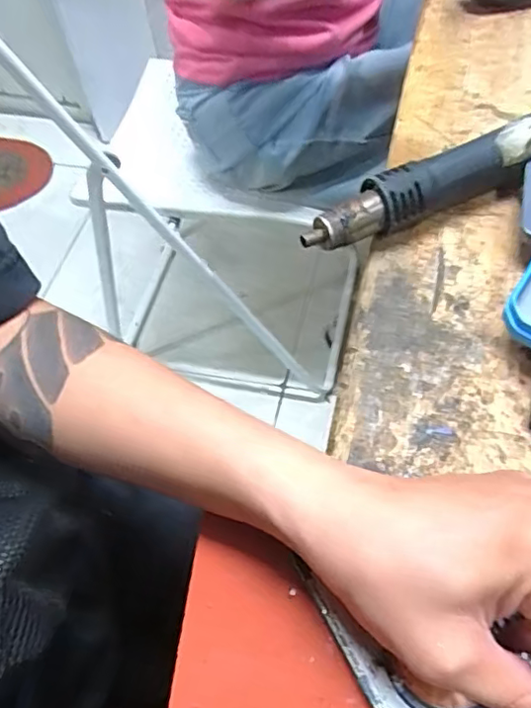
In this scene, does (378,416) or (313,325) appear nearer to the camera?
(378,416)

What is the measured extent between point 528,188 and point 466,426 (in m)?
0.180

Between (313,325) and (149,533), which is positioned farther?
(313,325)

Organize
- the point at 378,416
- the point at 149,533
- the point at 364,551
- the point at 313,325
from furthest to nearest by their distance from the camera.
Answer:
1. the point at 313,325
2. the point at 149,533
3. the point at 378,416
4. the point at 364,551

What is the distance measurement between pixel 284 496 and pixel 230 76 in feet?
2.268

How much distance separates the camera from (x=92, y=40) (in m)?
1.712

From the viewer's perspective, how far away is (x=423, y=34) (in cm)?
54.8

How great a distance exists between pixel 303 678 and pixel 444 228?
0.296 metres

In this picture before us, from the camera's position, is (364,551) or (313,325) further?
(313,325)

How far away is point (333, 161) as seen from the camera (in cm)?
82.8

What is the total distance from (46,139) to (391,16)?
4.586ft

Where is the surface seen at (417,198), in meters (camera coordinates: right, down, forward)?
(0.099, -0.091, 0.371)

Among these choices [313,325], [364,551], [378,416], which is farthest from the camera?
[313,325]

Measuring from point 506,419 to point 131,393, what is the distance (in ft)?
0.641

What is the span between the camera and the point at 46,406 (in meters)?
0.289

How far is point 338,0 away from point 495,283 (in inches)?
21.06

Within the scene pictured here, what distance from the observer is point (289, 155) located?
800mm

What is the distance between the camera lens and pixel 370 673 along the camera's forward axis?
21.1 cm

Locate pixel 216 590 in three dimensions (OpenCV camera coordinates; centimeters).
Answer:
(-2.2, 11.3, 25.3)

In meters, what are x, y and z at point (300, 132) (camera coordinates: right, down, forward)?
(0.052, -0.266, 0.784)

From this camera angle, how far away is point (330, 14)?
2.533 ft

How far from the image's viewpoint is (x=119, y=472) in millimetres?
279

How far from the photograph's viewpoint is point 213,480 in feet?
0.775
